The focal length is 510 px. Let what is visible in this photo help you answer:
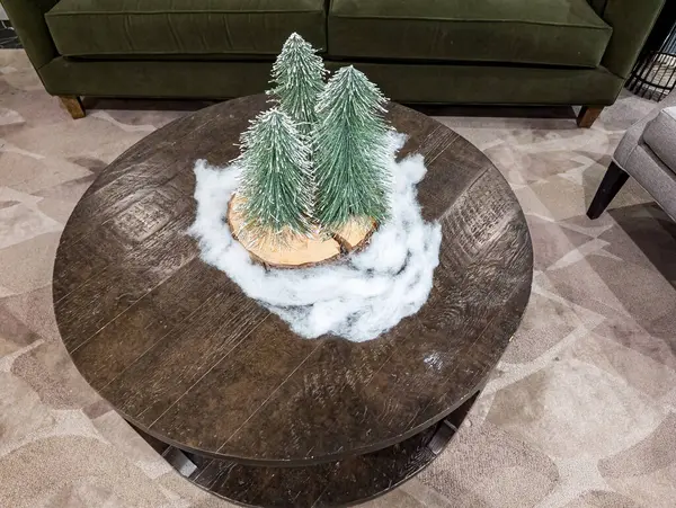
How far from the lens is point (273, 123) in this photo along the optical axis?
782 mm

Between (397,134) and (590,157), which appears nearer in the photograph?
(397,134)

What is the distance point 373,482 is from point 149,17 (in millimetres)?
1525

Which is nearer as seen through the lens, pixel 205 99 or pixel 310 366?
pixel 310 366

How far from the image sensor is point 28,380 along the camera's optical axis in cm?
124

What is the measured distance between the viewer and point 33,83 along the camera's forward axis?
2133 millimetres

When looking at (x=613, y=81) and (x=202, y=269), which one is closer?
(x=202, y=269)

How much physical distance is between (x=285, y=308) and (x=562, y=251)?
99cm

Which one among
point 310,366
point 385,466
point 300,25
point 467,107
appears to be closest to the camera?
point 310,366

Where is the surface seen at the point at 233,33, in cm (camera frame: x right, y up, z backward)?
(-34, 72, -166)

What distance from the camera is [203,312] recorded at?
91cm

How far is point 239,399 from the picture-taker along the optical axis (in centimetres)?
81

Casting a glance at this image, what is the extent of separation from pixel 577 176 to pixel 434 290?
1.10 meters

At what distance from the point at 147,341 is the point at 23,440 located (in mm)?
545

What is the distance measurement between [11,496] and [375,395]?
33.1 inches

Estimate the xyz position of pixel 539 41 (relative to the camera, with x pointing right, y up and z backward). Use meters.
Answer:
(0.65, 0.69, -1.64)

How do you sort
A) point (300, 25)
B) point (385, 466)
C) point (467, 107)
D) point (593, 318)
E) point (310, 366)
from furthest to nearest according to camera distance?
1. point (467, 107)
2. point (300, 25)
3. point (593, 318)
4. point (385, 466)
5. point (310, 366)

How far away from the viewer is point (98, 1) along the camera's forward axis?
1.65m

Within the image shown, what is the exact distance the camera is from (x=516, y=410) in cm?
121

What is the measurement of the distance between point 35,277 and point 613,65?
195 cm

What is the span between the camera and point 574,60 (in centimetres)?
170

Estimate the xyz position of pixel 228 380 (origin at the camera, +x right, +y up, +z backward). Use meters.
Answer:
(-0.18, -0.21, -0.83)

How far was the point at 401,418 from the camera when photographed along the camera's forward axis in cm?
80
